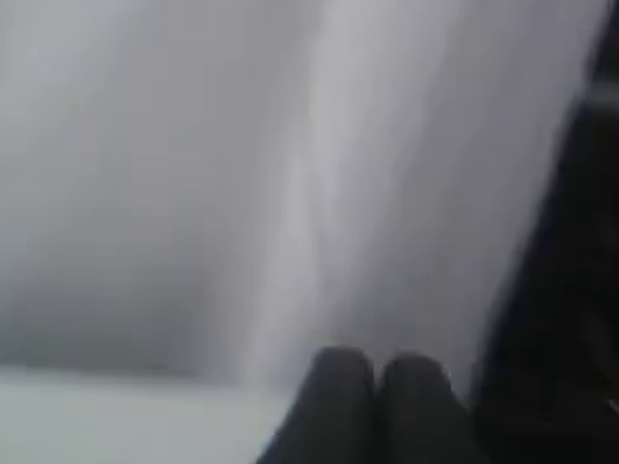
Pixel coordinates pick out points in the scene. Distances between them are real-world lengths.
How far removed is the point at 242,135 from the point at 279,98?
3.6 centimetres

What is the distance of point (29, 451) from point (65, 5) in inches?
10.99

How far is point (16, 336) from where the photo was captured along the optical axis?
759 mm

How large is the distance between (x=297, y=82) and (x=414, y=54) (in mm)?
78

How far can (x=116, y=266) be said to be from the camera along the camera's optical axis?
74.5cm

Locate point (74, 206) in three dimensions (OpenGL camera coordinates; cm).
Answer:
(-15.4, 1.7, -72.8)

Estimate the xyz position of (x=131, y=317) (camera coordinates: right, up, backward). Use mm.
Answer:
(-120, -57, -759)

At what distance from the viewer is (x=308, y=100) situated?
2.320 feet

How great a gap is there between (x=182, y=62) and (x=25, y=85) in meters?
0.098

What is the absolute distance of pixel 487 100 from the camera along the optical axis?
710mm

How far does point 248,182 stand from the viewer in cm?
73.0

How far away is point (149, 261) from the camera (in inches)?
29.37

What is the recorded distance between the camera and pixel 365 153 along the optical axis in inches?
28.34

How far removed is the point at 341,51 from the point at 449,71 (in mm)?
72

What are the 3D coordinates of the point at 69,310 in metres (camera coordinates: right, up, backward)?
(-0.161, -0.052, -0.754)

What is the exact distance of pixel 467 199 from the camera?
0.744 meters

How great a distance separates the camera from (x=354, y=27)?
2.228ft

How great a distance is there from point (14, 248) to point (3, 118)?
0.090 meters
